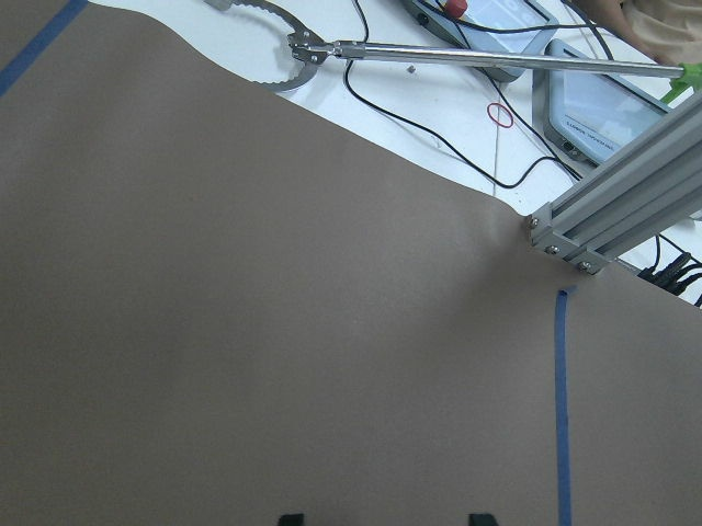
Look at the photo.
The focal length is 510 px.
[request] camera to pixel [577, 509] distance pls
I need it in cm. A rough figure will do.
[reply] 32 centimetres
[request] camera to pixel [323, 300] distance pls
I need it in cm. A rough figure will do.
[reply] 31 centimetres
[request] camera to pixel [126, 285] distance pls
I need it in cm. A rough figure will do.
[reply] 27 centimetres
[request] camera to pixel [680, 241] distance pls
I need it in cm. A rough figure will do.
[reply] 72 centimetres
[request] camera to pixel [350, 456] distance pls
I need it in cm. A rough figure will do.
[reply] 27 centimetres
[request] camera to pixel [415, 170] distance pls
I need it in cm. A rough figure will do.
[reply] 40 centimetres
